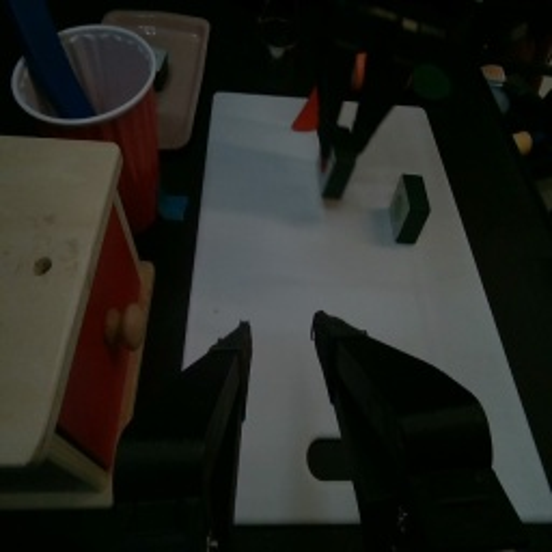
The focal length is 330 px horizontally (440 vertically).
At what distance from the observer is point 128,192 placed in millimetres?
273

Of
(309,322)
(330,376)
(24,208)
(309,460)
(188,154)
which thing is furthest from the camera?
(188,154)

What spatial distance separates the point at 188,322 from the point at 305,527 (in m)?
0.146

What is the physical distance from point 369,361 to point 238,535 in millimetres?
167

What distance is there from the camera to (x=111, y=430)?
8.67 inches

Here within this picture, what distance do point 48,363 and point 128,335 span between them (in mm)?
60

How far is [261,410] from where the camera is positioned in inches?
9.83

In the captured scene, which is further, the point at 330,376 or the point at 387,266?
the point at 387,266

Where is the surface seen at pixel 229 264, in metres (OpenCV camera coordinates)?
(-0.044, -0.010, 0.306)

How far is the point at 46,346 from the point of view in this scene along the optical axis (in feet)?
0.482

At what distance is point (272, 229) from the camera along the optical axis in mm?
328

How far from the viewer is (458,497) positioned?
68 millimetres

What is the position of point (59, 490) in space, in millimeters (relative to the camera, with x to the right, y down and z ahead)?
(-140, 102, 211)

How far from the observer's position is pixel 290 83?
0.446 meters

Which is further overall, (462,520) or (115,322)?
(115,322)

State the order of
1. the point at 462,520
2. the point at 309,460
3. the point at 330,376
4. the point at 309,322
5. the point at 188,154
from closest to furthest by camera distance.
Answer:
1. the point at 462,520
2. the point at 330,376
3. the point at 309,460
4. the point at 309,322
5. the point at 188,154

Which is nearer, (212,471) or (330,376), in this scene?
(212,471)

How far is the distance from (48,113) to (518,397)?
40.6 cm

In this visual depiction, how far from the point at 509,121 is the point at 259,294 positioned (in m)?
0.746

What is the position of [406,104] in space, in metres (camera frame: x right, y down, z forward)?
(0.172, -0.174, 0.441)

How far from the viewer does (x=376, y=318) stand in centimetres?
29.1

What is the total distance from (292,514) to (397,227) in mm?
214

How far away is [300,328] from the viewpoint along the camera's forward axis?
28.2 cm
